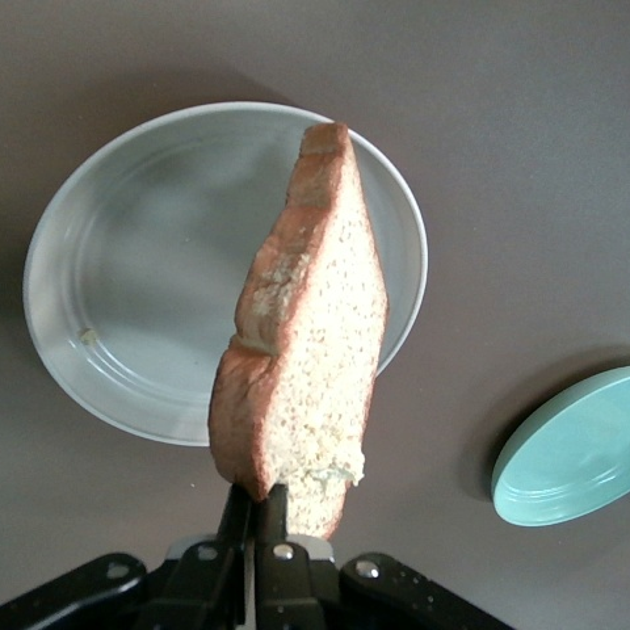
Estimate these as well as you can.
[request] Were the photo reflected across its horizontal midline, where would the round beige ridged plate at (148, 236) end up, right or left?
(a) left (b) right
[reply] a
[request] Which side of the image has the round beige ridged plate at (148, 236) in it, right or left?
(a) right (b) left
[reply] b
